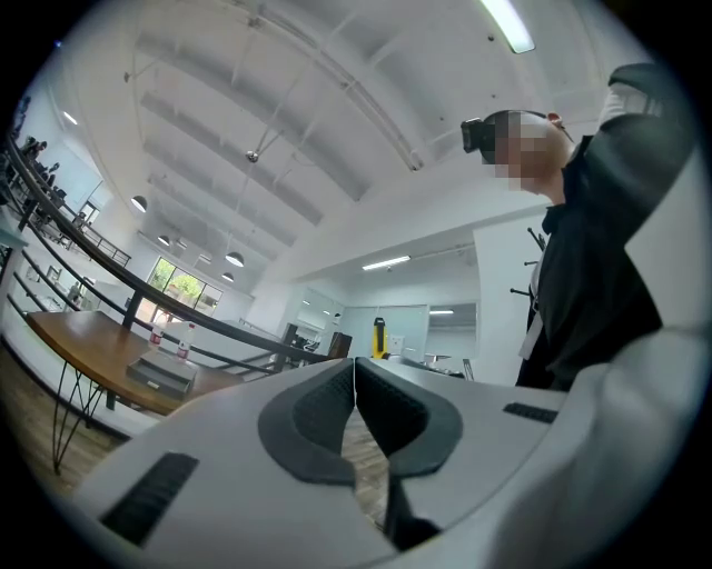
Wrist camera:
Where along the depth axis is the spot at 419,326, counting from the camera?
about 3.18 m
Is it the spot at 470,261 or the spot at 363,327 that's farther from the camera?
the spot at 363,327
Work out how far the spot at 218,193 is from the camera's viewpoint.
about 3.48 m
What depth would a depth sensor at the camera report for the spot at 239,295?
about 6.75 m
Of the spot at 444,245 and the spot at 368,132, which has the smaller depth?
the spot at 444,245
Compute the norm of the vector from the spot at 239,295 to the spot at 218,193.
about 4.71 m
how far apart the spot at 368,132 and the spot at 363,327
about 4.02 m
